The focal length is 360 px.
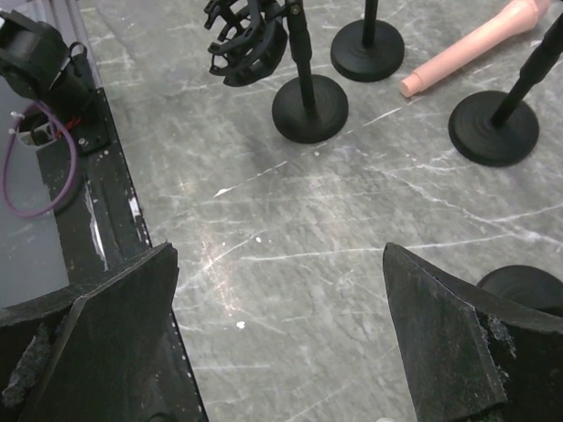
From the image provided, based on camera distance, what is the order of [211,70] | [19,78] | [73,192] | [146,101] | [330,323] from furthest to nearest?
1. [146,101]
2. [73,192]
3. [19,78]
4. [330,323]
5. [211,70]

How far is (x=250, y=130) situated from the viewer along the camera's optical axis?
52.6 centimetres

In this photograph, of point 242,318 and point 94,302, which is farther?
point 242,318

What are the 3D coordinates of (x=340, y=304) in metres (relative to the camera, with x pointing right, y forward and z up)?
(0.069, 0.425, -0.110)

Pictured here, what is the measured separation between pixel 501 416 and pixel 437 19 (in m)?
0.616

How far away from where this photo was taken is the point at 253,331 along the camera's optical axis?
430 millimetres

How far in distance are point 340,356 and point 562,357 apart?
388mm

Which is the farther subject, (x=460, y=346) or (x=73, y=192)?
(x=73, y=192)

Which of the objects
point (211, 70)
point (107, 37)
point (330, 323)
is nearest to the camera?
point (211, 70)

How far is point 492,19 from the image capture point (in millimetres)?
487

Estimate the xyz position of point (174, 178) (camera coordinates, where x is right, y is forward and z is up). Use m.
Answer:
(-0.153, 0.518, 0.046)

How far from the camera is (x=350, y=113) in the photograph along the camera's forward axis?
51.0 centimetres

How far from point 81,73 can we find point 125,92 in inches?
3.75

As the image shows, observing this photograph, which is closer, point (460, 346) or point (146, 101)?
point (460, 346)

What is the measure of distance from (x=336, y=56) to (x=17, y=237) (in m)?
0.533

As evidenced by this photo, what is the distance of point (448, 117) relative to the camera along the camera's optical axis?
0.485 meters

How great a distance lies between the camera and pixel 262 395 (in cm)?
40.5

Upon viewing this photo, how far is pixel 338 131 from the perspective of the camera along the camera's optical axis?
0.502 m

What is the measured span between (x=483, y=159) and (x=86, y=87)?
1.935 ft

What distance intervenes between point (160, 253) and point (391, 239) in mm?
356

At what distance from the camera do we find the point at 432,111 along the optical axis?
492 millimetres

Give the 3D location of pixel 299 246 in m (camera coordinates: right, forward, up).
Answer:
(0.023, 0.457, -0.045)

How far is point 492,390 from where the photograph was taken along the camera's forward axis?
0.066m
